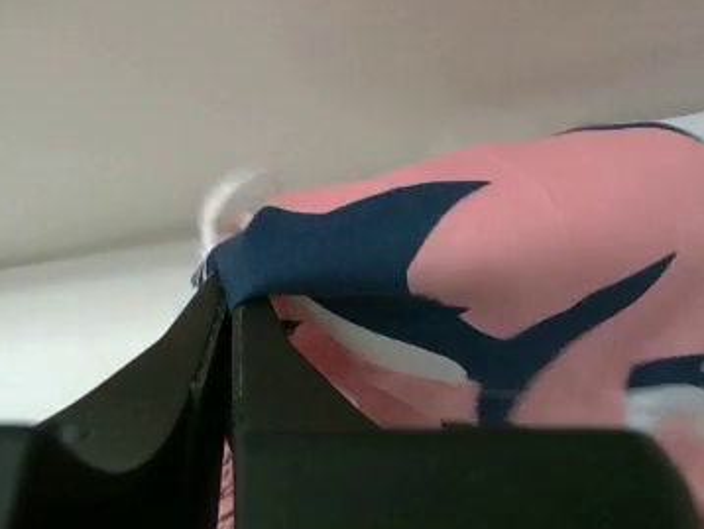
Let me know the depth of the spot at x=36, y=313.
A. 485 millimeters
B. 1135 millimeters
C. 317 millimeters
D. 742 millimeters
D.
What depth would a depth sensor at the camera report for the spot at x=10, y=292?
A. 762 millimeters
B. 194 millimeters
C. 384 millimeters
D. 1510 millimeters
A.
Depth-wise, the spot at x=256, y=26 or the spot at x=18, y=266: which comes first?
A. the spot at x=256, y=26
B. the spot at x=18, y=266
A.
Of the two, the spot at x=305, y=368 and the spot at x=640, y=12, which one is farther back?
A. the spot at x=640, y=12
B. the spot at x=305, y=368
A.
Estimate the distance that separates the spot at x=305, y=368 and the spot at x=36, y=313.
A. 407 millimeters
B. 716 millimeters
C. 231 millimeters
B.
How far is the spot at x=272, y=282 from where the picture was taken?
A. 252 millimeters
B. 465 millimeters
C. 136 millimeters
C.
